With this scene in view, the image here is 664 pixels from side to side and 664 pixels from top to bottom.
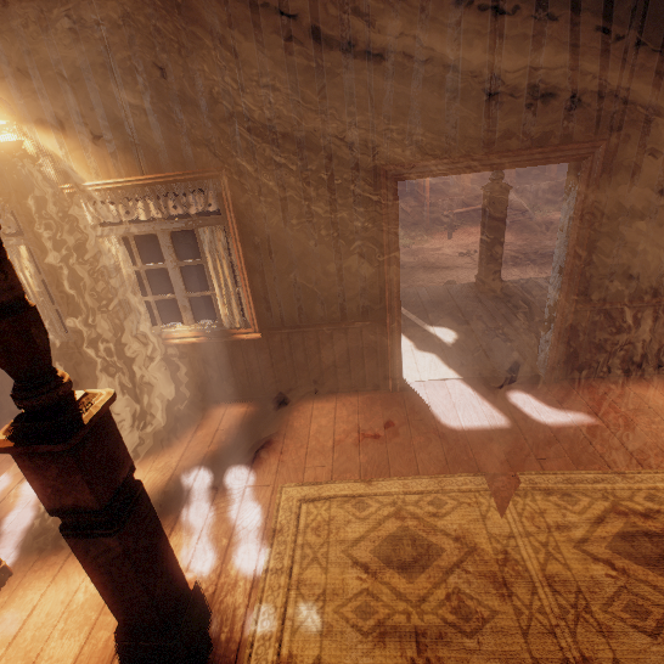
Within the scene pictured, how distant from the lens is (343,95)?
3.17 metres

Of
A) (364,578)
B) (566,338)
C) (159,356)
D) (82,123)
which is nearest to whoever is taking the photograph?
(364,578)

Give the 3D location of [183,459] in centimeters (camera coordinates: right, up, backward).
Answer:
(-144, -123, -371)

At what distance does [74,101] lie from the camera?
10.7 feet

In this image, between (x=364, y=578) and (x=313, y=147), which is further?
(x=313, y=147)

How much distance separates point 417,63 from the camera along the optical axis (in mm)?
3062

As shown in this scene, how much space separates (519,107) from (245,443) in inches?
149

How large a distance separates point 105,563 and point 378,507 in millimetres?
1854

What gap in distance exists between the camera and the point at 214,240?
12.1 ft

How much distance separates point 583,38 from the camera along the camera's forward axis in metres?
2.96

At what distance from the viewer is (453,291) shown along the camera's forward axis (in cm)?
674

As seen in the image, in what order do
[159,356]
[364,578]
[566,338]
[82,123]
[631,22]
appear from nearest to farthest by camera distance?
[364,578] → [631,22] → [82,123] → [566,338] → [159,356]

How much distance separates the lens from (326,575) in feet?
8.36

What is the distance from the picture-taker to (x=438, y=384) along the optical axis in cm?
437

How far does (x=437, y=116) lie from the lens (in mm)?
3213

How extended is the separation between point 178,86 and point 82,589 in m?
3.86

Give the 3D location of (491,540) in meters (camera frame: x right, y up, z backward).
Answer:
(1.09, -1.43, -2.66)

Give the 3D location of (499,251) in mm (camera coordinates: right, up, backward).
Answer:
(2652, 1275, -6269)

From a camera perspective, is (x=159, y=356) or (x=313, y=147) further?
(x=159, y=356)

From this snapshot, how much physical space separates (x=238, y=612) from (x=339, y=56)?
13.2 ft

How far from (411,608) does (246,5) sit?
4298 mm

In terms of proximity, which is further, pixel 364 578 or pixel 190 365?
pixel 190 365

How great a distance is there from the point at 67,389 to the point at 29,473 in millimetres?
403
